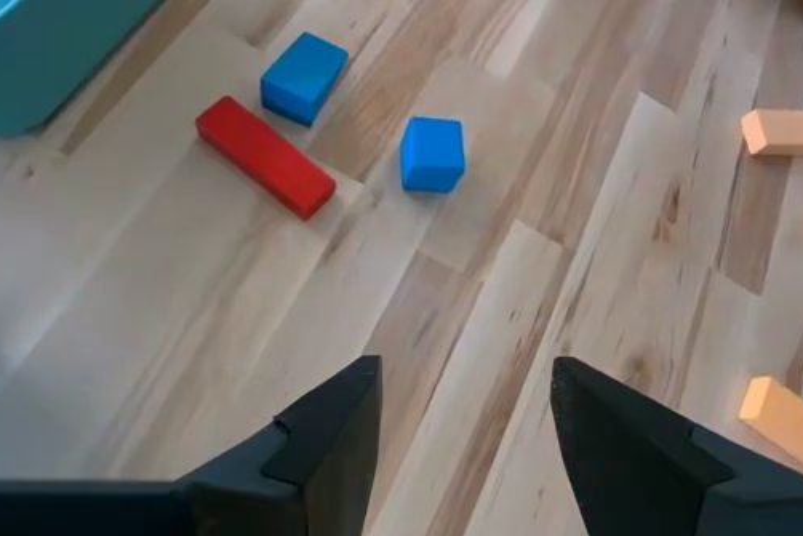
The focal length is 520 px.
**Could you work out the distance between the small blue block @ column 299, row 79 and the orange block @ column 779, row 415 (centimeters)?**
A straight line from the small blue block @ column 299, row 79 to the orange block @ column 779, row 415 would be 34.0 cm long.

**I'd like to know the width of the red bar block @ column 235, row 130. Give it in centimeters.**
The physical width of the red bar block @ column 235, row 130 comes out to 2.7 cm.

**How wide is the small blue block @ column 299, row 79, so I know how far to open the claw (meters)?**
The estimated width of the small blue block @ column 299, row 79 is 0.032 m.

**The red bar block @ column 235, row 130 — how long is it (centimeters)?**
Physically, the red bar block @ column 235, row 130 is about 7.7 cm in length.

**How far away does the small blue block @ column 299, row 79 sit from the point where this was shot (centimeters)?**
The depth of the small blue block @ column 299, row 79 is 28.2 cm.

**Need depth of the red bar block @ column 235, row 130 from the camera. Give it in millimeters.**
The red bar block @ column 235, row 130 appears at a camera distance of 270 mm.

